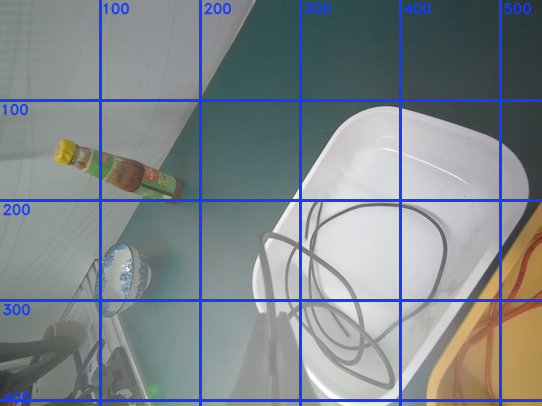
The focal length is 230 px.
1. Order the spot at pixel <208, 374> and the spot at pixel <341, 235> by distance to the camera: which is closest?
the spot at pixel <341, 235>
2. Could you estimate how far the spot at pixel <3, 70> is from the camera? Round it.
33 centimeters
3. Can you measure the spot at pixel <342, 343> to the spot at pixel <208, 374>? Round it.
21 centimeters
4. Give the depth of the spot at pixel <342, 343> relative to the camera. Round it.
25 centimeters
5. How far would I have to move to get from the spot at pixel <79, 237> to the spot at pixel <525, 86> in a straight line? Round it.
77 centimeters
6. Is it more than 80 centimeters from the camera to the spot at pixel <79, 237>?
nope
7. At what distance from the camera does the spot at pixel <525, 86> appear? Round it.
23 centimeters
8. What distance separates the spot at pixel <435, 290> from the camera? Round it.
22 centimeters
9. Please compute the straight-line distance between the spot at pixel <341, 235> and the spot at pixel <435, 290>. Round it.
10 centimeters
